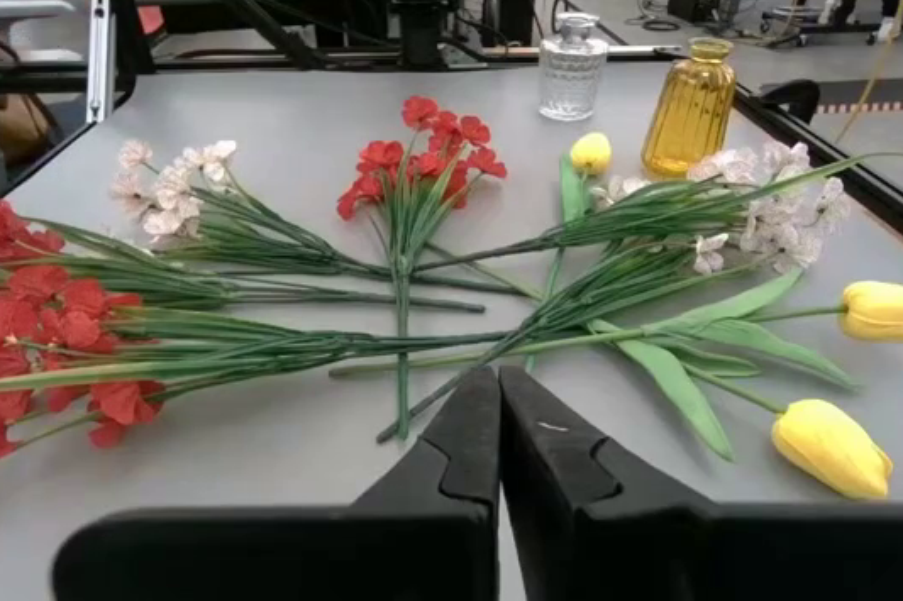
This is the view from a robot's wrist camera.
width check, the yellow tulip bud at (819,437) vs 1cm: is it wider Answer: Yes
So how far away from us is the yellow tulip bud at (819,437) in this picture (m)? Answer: 0.243m
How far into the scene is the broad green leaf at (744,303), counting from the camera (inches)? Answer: 13.2in
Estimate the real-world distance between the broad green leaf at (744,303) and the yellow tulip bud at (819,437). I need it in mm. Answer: 109mm
